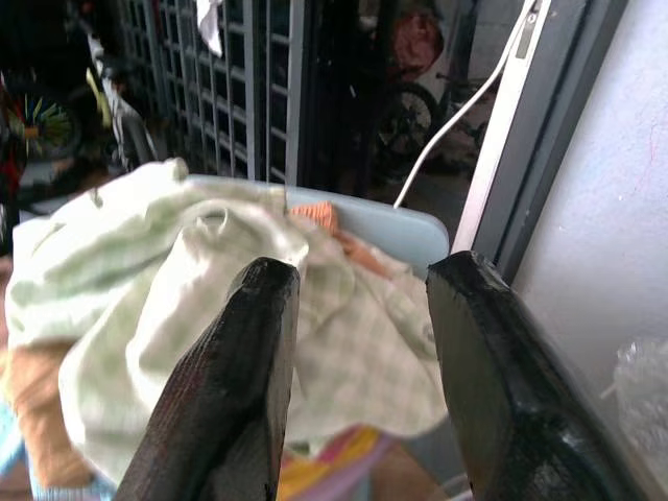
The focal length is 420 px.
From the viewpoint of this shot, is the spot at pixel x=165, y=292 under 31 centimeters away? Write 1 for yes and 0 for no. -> 1
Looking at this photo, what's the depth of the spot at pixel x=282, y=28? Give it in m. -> 1.071 meters.
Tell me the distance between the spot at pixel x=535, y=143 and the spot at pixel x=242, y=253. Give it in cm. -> 57.1 centimeters.
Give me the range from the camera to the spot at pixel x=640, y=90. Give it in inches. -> 22.2 inches.
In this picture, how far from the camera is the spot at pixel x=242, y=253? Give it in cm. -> 26.8 centimeters.
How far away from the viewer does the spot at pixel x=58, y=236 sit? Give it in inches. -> 11.6 inches.
